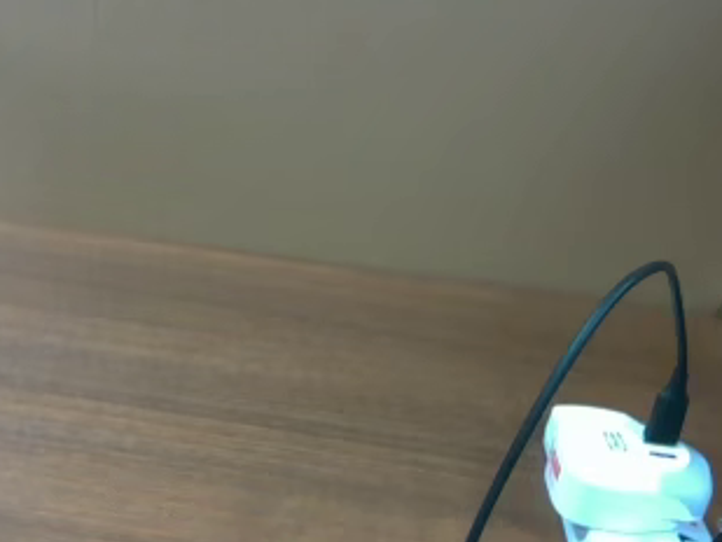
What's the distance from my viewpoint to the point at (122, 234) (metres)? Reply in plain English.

Looking through the camera, the point at (122, 234) is about 0.64 metres away.

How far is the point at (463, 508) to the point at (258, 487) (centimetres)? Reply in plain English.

Going straight from the point at (463, 508) to the point at (258, 487) covers 10 centimetres.

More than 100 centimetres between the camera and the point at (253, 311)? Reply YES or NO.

NO

